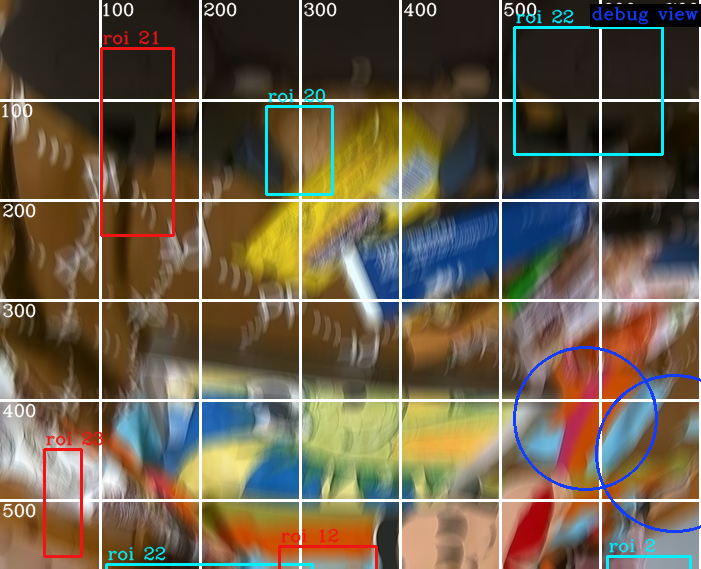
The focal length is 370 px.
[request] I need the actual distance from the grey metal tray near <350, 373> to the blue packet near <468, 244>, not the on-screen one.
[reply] Roughly 13.3 centimeters.
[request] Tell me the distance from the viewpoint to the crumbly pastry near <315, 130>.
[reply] Roughly 15.4 centimeters.
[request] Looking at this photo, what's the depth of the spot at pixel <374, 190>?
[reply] Roughly 15.4 centimeters.
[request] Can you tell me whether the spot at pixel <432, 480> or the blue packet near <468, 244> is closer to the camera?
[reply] The blue packet near <468, 244>.
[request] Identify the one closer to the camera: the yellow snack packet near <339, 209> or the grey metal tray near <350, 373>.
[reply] The yellow snack packet.
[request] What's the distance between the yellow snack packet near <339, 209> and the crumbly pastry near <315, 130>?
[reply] Roughly 3.7 centimeters.
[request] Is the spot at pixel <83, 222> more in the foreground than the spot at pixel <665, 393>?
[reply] Yes.
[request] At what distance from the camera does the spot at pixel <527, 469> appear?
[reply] Roughly 38.7 centimeters.
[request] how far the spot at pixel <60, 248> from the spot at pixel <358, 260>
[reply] Roughly 17.8 centimeters.
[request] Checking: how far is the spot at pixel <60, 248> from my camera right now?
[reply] Roughly 17.2 centimeters.
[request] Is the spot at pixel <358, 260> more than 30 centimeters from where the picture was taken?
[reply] No.
